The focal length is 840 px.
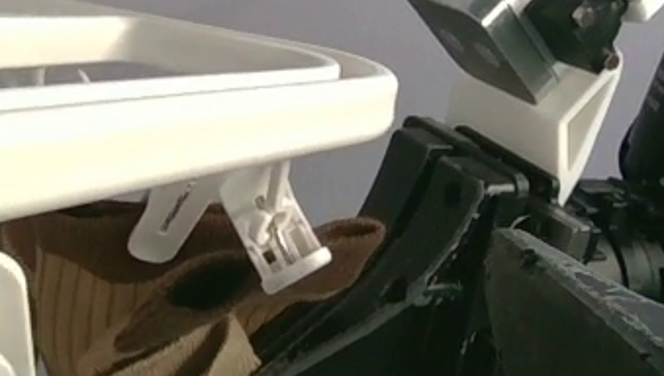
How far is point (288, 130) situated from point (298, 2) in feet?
1.392

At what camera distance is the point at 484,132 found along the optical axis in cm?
28.1

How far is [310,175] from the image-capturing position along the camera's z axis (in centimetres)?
62.9

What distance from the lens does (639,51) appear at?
0.561 meters

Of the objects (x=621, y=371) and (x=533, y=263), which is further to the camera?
(x=533, y=263)

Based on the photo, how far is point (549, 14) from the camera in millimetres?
237

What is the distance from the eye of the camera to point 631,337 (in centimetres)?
10.0

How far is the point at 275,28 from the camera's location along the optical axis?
589 mm

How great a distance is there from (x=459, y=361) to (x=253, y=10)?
1.227 feet

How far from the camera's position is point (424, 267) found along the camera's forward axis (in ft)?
0.834

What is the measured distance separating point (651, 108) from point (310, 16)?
1.060 ft

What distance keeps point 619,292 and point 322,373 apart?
0.493ft

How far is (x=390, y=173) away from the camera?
279mm

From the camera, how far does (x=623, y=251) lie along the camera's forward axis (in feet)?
0.930

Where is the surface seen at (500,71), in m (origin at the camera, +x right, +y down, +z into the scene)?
(0.050, -0.035, 0.257)

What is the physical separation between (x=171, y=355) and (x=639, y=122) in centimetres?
18.1

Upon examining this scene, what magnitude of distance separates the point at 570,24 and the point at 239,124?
0.381 feet

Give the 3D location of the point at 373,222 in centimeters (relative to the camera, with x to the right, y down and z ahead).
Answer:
(1.2, 1.1, 27.6)

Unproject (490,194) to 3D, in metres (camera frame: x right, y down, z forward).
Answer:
(0.045, 0.002, 0.251)
